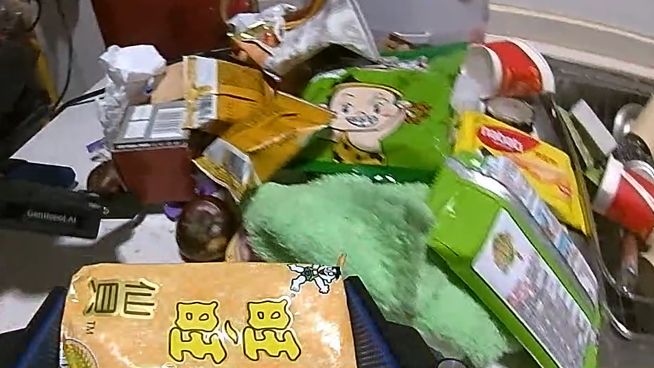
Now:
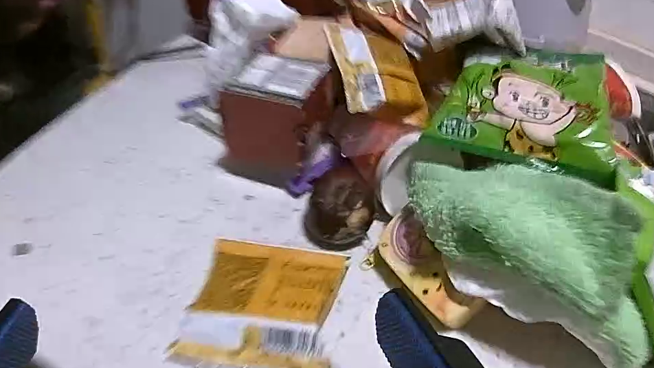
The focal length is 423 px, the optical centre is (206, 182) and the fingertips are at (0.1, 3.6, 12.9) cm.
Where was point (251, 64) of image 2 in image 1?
[129, 116]
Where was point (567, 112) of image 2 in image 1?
[398, 115]
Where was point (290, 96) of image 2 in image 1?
[171, 139]
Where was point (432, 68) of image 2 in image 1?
[285, 87]
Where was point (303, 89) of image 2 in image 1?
[180, 129]
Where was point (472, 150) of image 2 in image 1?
[302, 165]
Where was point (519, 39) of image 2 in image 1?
[366, 47]
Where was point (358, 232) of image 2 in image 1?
[217, 253]
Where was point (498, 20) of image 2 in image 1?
[332, 36]
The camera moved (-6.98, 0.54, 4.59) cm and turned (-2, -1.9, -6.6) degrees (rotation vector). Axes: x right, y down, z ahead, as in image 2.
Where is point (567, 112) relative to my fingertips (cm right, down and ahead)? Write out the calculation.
In image 1: (398, 115)
Lens distortion: too large to triangulate
Estimated depth ≈ 15.2 cm
Right of the camera ≈ 18.1 cm
Down from the camera ≈ -3.5 cm
From the fingertips = (right, down, depth) - fingertips = (18.1, -3.5, 15.2) - (0.1, 3.6, 12.9) = (18.0, -7.1, 2.3) cm
Between the fingers? no
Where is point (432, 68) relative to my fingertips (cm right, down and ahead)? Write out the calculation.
In image 1: (285, 87)
Lens distortion: too large to triangulate
Estimated depth ≈ 24.5 cm
Right of the camera ≈ 15.0 cm
Down from the camera ≈ -7.6 cm
From the fingertips = (right, down, depth) - fingertips = (15.0, -7.6, 24.5) - (0.1, 3.6, 12.9) = (14.9, -11.2, 11.6) cm
Between the fingers? no
